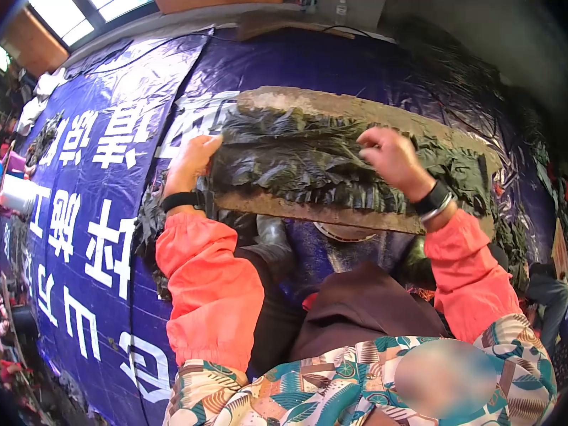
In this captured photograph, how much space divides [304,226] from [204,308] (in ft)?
1.938

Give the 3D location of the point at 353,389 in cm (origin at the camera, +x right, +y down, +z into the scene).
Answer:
(7.1, 18.0, 16.0)

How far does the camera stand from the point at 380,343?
0.222 meters

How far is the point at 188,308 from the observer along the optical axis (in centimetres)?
24.0

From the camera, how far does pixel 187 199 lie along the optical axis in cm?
31.6

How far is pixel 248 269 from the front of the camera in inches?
12.08

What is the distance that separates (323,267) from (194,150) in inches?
22.48

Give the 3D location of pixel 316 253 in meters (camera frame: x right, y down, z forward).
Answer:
(0.116, 0.142, 0.757)

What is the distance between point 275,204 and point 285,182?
0.147ft

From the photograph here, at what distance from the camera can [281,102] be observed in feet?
1.440

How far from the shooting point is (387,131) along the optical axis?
309 mm

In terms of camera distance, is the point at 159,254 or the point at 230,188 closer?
the point at 159,254

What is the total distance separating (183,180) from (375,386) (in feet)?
1.218

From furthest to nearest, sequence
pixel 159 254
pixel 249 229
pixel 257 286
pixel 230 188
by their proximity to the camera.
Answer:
pixel 249 229 > pixel 230 188 > pixel 257 286 > pixel 159 254

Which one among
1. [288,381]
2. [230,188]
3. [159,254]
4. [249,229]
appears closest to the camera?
[288,381]

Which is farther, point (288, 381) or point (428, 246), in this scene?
point (428, 246)

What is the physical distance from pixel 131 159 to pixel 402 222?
45.49 inches

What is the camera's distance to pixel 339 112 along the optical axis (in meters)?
0.430

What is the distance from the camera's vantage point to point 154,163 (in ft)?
2.885

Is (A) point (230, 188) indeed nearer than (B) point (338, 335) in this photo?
No

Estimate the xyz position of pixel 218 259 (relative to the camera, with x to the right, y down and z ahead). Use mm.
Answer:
(-84, 59, 267)

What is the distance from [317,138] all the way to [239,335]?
367 millimetres

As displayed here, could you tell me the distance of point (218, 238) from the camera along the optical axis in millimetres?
294
